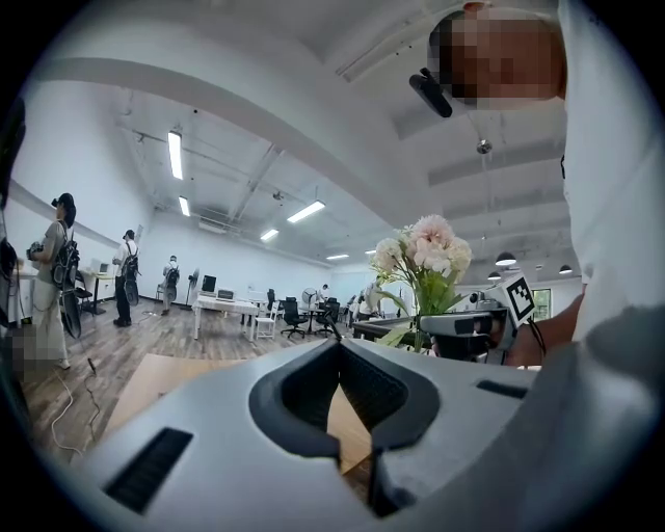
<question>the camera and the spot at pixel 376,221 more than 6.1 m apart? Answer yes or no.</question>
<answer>No.</answer>
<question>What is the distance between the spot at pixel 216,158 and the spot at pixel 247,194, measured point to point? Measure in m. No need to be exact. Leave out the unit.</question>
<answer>1.3</answer>
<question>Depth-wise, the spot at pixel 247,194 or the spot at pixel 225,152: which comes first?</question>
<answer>spot at pixel 225,152</answer>
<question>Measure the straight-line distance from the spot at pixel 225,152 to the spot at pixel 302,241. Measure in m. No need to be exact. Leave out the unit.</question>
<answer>4.3</answer>
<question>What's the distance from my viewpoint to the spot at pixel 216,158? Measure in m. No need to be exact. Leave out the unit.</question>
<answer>2.3</answer>
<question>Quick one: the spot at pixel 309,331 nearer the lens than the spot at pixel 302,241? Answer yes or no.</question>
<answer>Yes.</answer>
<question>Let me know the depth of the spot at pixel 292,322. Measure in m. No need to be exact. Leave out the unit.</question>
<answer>3.8</answer>
